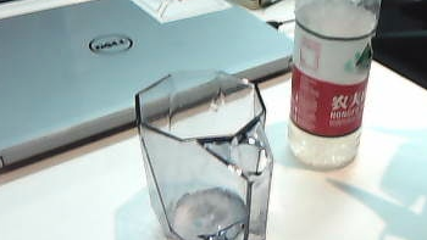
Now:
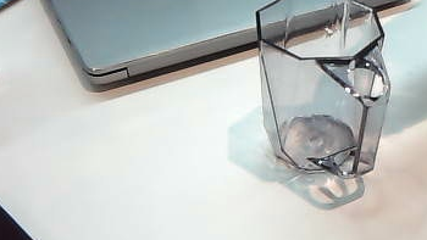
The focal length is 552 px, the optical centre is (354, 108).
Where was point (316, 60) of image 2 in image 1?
[197, 140]
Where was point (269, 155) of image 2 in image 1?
[158, 236]
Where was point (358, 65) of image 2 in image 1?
[240, 141]
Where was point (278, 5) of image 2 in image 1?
[160, 86]
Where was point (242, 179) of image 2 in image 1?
out of view
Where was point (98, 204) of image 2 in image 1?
out of view
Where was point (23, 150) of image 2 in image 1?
out of view
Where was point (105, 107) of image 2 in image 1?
out of view
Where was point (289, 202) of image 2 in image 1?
out of view
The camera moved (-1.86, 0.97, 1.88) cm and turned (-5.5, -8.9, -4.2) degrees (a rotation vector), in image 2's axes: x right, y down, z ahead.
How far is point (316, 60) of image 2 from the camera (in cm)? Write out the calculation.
Match in image 1: (197, 140)
Lens distortion: small
With the camera's turn undone = (197, 140) rotated by (5.5, 8.9, 4.2) degrees = (287, 79)
Shift in x = 287 − 316 = -29 px
Pixels from centre = 287 − 354 = -67 px
Depth = (focal length × move right − pixels from centre × move ahead) / shift = (552 × (-1.86) − (-67) × 1.88) / (-29) = (-1026.72 − (-125.96)) / (-29) = -900.76 / (-29) = 31.1 cm
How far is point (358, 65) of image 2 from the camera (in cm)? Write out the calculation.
Match in image 1: (240, 141)
Lens distortion: small
With the camera's turn undone = (240, 141) rotated by (5.5, 8.9, 4.2) degrees = (327, 83)
Shift in x = 327 − 358 = -31 px
Pixels from centre = 327 − 354 = -27 px
Depth = (focal length × move right − pixels from centre × move ahead) / shift = (552 × (-1.86) − (-27) × 1.88) / (-31) = (-1026.72 − (-50.76)) / (-31) = -975.96 / (-31) = 31.5 cm
